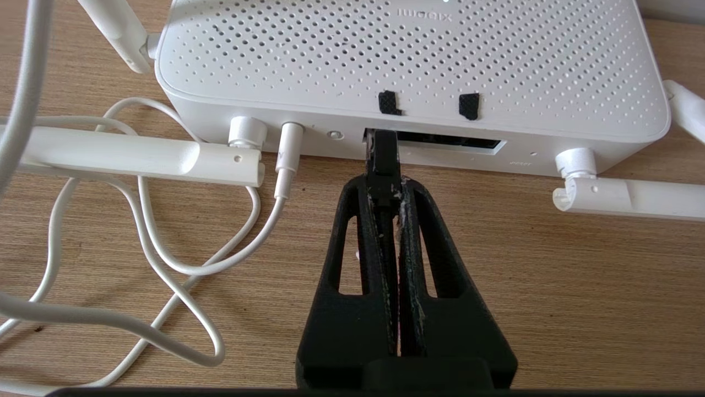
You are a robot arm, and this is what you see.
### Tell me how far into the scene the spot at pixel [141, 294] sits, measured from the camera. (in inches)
about 5.2 in

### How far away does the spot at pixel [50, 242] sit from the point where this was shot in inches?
about 4.8 in

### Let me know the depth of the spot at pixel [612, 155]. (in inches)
about 5.8 in

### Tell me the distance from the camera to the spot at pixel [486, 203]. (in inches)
about 6.2 in

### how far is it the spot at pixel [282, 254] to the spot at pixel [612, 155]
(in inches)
about 5.5 in

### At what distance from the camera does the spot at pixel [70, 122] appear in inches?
about 5.3 in

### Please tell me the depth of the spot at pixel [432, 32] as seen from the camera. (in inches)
about 5.5 in

